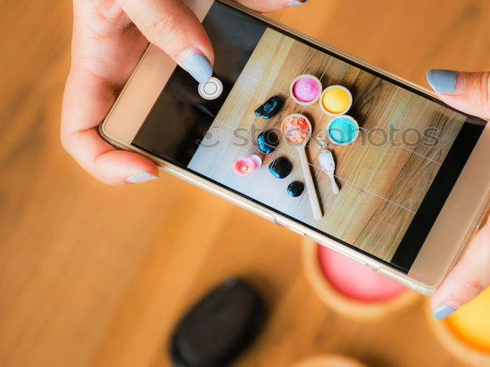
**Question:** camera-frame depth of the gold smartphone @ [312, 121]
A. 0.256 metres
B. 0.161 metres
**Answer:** A.

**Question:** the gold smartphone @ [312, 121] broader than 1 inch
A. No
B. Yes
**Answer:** B.

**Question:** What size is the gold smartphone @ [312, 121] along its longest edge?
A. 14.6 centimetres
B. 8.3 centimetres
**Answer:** A.

